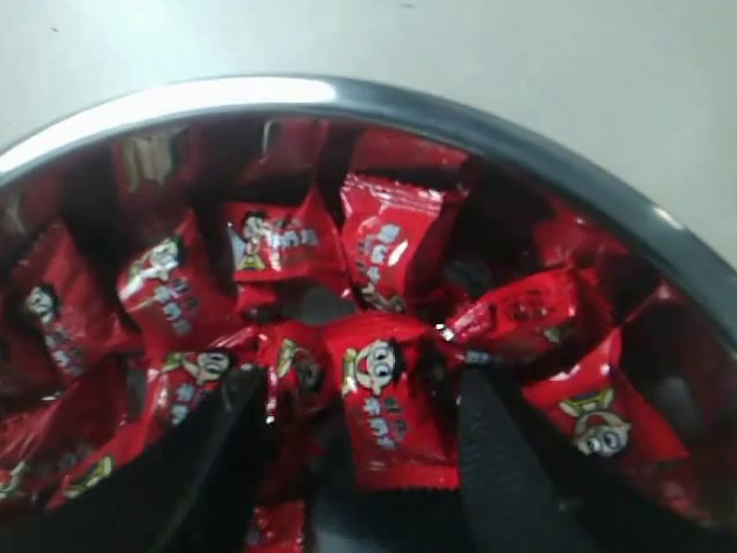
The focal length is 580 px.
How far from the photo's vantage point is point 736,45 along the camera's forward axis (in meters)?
0.14

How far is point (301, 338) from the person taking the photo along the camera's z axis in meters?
0.14

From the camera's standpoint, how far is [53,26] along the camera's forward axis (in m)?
0.17

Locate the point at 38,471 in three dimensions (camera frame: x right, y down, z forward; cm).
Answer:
(-7.7, 4.5, 13.8)

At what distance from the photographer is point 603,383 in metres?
0.12

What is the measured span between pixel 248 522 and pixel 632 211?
0.287ft

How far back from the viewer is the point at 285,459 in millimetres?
133

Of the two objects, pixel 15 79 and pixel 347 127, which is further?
pixel 15 79

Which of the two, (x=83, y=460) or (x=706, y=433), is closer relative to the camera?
(x=706, y=433)

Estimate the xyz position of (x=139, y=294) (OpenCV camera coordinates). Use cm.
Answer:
(-5.5, 0.4, 14.1)

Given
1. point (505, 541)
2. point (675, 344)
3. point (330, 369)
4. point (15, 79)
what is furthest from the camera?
point (15, 79)

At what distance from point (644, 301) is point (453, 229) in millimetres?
42

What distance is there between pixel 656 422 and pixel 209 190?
11.2 centimetres

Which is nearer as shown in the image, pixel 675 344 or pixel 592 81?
pixel 675 344

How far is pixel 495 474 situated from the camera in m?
0.09

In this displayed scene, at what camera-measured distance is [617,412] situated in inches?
4.60

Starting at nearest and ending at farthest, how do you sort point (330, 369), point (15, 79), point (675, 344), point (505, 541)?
point (505, 541)
point (675, 344)
point (330, 369)
point (15, 79)

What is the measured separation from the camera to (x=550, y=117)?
5.67 inches

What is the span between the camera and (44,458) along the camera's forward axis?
13.9 centimetres

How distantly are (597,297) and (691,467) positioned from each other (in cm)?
3.7

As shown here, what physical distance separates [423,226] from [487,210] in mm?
15

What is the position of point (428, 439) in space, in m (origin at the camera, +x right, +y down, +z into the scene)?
(0.013, 0.035, 0.128)

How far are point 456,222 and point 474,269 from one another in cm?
1.2
